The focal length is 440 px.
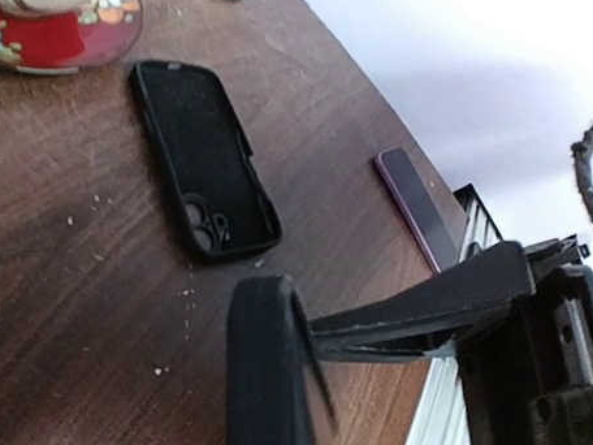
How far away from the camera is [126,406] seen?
0.185 metres

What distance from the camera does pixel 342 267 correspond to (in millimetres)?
344

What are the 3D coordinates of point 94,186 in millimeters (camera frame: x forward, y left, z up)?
(226, 112, 22)

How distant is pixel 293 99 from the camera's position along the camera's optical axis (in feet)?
1.325

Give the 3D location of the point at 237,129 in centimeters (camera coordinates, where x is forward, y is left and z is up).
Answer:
(31.6, 4.3, 6.9)

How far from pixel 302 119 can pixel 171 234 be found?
0.651ft

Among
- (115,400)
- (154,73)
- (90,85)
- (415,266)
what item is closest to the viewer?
(115,400)

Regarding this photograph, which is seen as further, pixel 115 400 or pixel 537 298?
pixel 115 400

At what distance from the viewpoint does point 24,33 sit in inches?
8.75

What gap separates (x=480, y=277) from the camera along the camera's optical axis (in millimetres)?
120

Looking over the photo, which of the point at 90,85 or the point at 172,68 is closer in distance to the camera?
the point at 90,85

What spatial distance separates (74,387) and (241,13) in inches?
14.93

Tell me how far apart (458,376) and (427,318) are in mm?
326

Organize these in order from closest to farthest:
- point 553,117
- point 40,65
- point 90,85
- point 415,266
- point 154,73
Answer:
point 40,65, point 90,85, point 154,73, point 415,266, point 553,117

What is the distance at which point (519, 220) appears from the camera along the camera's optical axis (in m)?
0.631

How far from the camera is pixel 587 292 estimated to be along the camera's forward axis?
0.116m

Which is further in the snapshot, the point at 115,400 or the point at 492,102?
the point at 492,102

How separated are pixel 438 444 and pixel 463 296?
0.919 feet

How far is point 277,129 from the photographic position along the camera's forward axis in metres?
0.365

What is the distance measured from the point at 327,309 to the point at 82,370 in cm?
18.0

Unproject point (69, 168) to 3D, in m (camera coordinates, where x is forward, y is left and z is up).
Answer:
(0.220, 0.125, 0.032)

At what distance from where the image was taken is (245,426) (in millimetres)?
61

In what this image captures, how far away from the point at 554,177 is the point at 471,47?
22.3 cm
